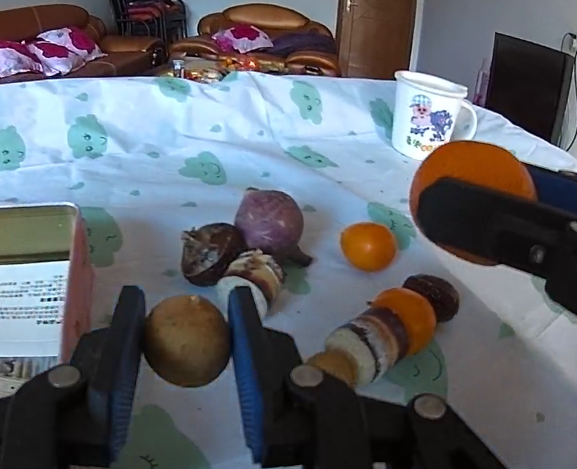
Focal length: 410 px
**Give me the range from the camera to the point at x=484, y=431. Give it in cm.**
Somewhere near 18.4cm.

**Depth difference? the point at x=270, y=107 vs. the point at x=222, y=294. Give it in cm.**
Depth difference is 27.1cm.

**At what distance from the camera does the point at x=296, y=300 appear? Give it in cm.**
The depth is 25.6cm.

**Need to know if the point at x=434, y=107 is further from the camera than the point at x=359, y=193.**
yes

